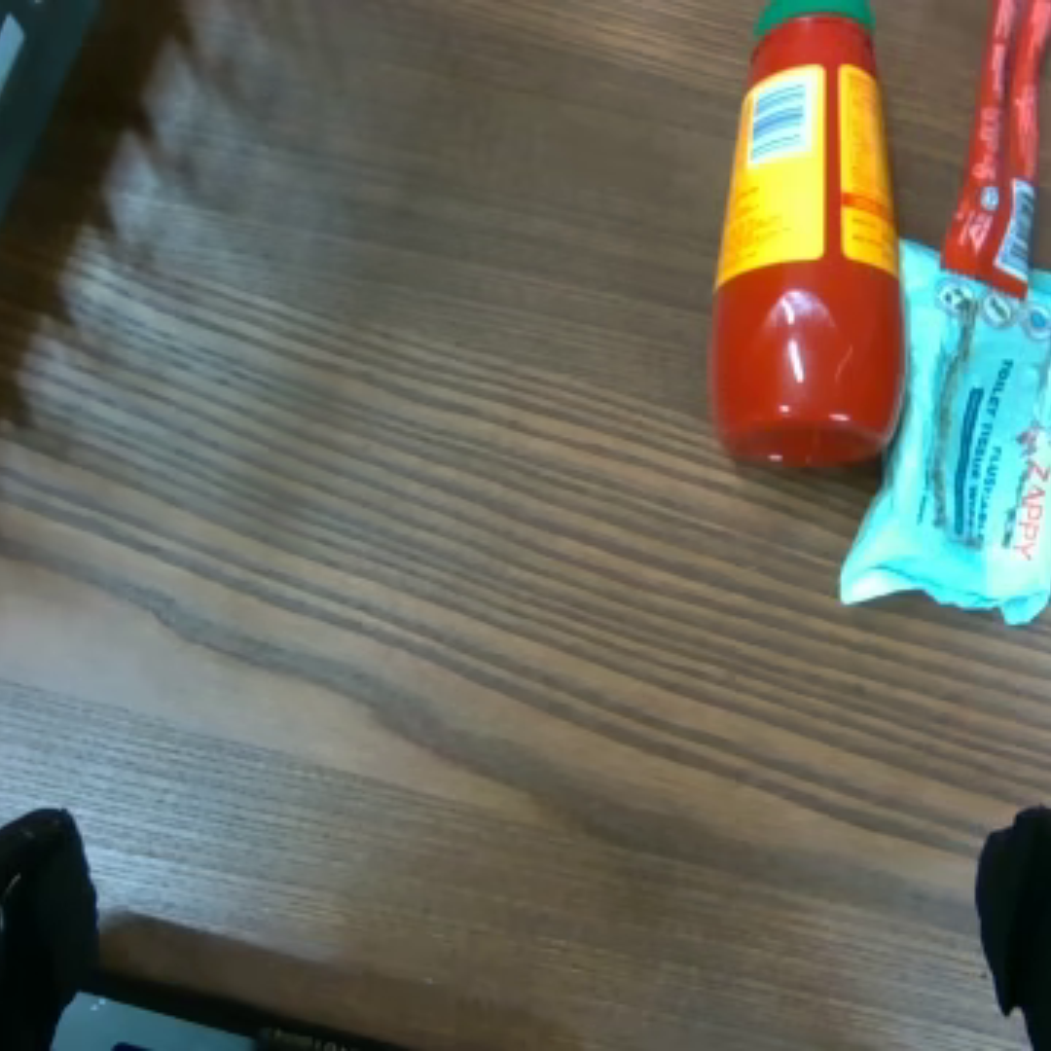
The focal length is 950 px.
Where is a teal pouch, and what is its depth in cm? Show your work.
Location: (961, 529)
Edges: (943, 602), (1000, 295)
Size in pixels = sqrt((1000 - 943)^2 + (602 - 295)^2) = 312 px
True size ≈ 10.3 cm
Distance = focal length * true size / size in pixels = 950 * 10.3 / 312 = 31.4 cm
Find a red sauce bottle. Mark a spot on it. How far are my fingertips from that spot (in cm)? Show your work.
Where the fingertips would meet: at (539, 863), depth ≈ 9.5 cm
Red sauce bottle: at (813, 310), depth ≈ 28.2 cm
Forward = object depth - fingertip depth = 28.2 - 9.5 = 18.7 cm
Right of the fingertips ≈ 8.0 cm
Down from the fingertips ≈ -9.9 cm
Total distance = sqrt(forward^2 + right^2 + down^2) = sqrt(18.7^2 + 8.0^2 + (-9.9)^2) = 22.6 cm
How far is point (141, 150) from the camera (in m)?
0.34
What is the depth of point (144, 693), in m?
0.33
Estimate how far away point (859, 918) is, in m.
0.33
